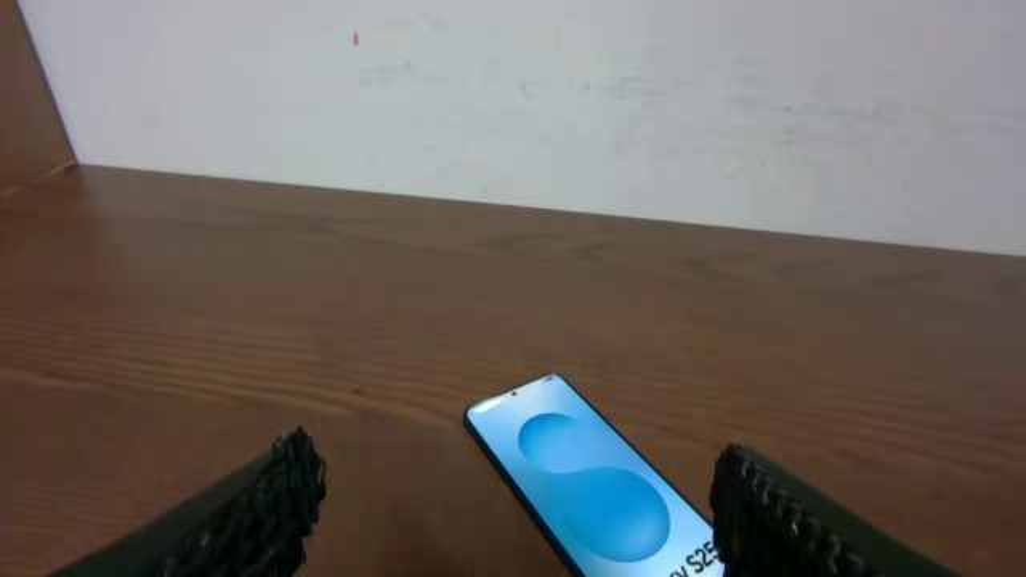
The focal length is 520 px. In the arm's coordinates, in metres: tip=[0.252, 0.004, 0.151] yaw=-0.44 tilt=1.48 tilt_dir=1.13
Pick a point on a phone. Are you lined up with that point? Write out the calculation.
Phone: at (621, 526)
Where the gripper would land, going straight down: below the picture
Error right in the picture ~ 0.066 m
Error up in the picture ~ 0.096 m
Picture right, in the arm's axes = (cos(yaw), sin(yaw)) = (cos(-0.44), sin(-0.44)) = (0.905, -0.426)
Picture up, in the arm's axes = (-sin(yaw), cos(yaw)) = (0.426, 0.905)
Move = error right * picture right + error up * picture up = 0.066 * (0.905, -0.426) + 0.096 * (0.426, 0.905) = (0.101, 0.059) m
Target = tip + move = (0.252, 0.004) + (0.101, 0.059) = (0.353, 0.063) m
Length of the move = sqrt(0.101**2 + 0.059**2) = 0.117 m
Lined up (within 0.02 m)? 0.117 >= 0.02, so no
